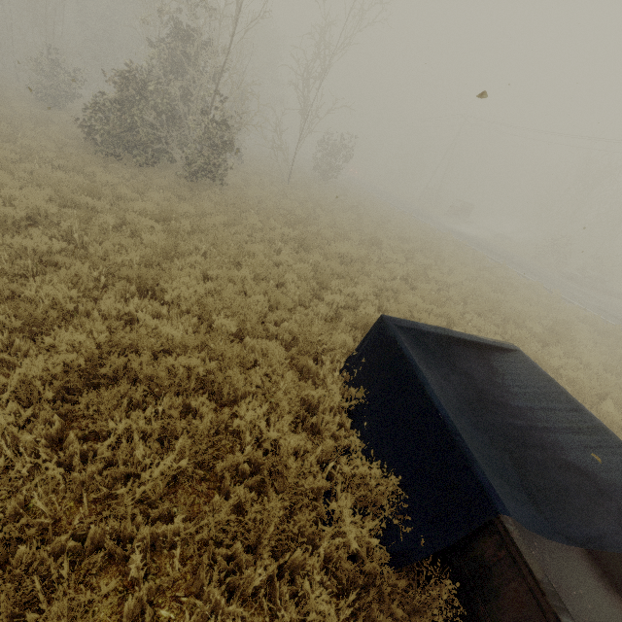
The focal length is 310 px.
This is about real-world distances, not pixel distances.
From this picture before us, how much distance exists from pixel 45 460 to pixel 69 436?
1.11 ft

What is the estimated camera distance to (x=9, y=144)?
33.8ft

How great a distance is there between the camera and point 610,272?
1022 inches

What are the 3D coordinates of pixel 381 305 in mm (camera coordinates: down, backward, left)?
(-156, -9094, -2060)

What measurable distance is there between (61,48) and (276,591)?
34181mm

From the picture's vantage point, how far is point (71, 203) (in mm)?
8266

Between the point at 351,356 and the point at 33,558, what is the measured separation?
4.51 meters

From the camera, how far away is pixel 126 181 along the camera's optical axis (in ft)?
36.8

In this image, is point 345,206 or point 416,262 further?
point 345,206

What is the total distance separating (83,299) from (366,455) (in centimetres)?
509

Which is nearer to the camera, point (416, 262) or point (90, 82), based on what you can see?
point (416, 262)

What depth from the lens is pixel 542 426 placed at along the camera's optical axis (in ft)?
14.4

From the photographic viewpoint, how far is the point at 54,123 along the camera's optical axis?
50.4 ft

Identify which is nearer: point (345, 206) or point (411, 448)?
point (411, 448)

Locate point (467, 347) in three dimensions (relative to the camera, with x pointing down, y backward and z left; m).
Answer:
(0.64, -5.45, -2.75)

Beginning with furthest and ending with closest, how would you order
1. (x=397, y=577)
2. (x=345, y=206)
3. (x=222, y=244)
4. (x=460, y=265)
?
(x=345, y=206) > (x=460, y=265) > (x=222, y=244) > (x=397, y=577)

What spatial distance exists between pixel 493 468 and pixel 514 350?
3144 millimetres

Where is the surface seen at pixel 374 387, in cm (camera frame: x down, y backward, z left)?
(115, -469, -96)

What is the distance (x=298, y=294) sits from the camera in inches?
308

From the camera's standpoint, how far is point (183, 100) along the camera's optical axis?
46.1ft

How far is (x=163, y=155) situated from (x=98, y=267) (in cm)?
1108

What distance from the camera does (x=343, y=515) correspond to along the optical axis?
11.0 feet

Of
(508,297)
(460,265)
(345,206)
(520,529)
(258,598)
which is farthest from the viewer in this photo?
(345,206)
